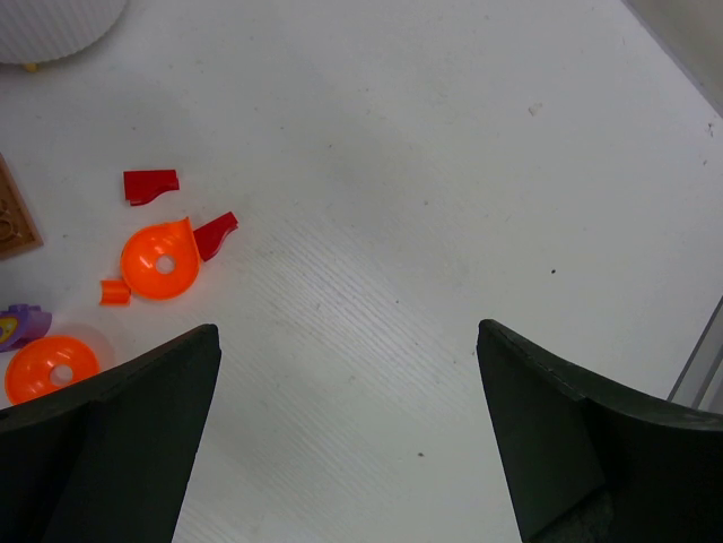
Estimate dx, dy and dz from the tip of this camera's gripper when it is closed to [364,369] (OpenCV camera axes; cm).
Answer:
(0.6, 5.0, 17.7)

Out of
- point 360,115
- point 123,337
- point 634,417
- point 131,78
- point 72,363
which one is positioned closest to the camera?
point 634,417

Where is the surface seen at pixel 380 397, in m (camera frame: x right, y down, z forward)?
(0.012, 0.090, 0.327)

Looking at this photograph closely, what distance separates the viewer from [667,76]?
0.458 m

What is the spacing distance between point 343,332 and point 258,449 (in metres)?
0.098

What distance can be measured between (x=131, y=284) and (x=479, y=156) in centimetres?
28.4

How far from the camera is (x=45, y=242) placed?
279mm

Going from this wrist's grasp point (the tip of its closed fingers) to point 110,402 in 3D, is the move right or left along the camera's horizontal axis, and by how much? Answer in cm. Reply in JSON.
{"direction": "left", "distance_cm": 4.4}

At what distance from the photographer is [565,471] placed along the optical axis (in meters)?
0.085

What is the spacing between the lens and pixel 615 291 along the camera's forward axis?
15.79 inches

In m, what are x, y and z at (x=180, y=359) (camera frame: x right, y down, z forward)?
(-0.049, 0.022, 0.118)

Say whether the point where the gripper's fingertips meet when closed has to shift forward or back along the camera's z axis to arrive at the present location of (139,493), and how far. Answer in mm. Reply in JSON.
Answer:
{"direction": "back", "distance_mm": 53}

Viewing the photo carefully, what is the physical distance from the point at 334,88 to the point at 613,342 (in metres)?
0.323

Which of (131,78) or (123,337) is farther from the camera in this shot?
(131,78)

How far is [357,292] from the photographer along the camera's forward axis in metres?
0.333

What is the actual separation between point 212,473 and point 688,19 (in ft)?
2.007

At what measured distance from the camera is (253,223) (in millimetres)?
318

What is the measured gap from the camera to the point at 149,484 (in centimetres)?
10.1

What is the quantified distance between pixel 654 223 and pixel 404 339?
28.2 centimetres

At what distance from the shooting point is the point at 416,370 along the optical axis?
0.337 m

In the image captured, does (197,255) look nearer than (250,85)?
Yes

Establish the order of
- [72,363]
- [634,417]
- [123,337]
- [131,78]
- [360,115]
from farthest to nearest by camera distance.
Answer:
[360,115]
[131,78]
[123,337]
[72,363]
[634,417]

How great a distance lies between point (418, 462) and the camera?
1.077ft

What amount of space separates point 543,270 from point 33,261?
0.376 m

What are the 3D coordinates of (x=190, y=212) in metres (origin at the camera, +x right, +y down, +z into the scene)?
(-0.119, -0.043, 0.306)

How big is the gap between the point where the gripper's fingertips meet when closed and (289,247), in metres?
0.184
